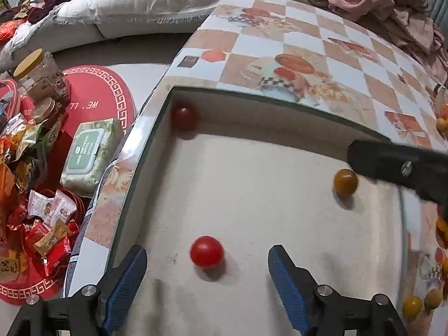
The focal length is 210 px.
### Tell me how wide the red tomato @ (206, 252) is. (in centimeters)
2.2

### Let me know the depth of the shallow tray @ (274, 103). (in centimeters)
15.3

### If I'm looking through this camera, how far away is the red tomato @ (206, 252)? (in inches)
4.9

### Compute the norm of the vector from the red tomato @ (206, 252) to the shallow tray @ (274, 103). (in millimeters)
125

